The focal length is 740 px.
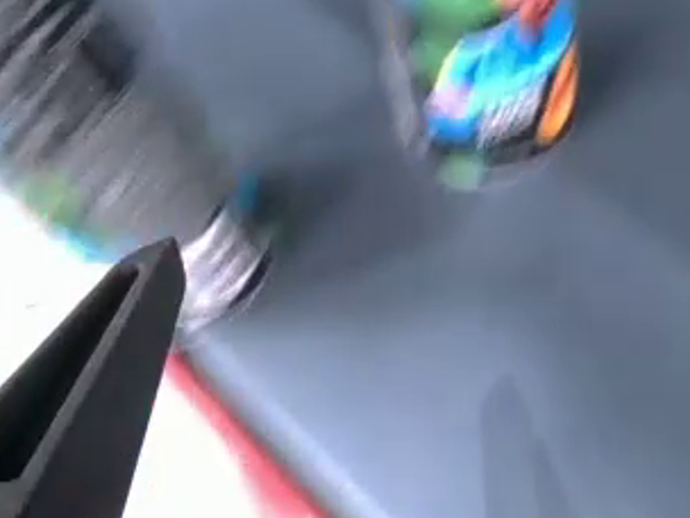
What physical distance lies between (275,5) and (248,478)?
0.681 feet

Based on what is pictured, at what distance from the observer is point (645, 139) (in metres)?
0.26

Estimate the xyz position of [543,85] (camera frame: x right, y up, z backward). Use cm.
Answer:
(6.0, 5.2, -22.4)

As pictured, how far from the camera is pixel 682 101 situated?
0.26m

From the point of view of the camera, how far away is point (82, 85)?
6.58 inches

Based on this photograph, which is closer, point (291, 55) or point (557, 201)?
point (557, 201)

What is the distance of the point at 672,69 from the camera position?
270mm

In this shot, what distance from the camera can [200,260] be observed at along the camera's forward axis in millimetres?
228

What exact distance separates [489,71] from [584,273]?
0.07 metres

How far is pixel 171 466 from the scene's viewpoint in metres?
0.26

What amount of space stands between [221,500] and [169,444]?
0.03 meters

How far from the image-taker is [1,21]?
14.9cm

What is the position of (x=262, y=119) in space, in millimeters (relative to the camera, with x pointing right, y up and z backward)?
(-33, 56, -308)

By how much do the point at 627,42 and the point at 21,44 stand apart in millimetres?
216

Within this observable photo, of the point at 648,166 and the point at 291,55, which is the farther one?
the point at 291,55

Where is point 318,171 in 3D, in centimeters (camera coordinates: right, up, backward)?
(-1.0, 3.3, -28.7)

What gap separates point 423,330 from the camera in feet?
0.80

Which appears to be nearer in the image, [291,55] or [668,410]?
[668,410]

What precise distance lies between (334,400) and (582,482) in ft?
0.26

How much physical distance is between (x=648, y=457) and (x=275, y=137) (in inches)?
7.17

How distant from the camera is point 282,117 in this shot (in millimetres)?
305
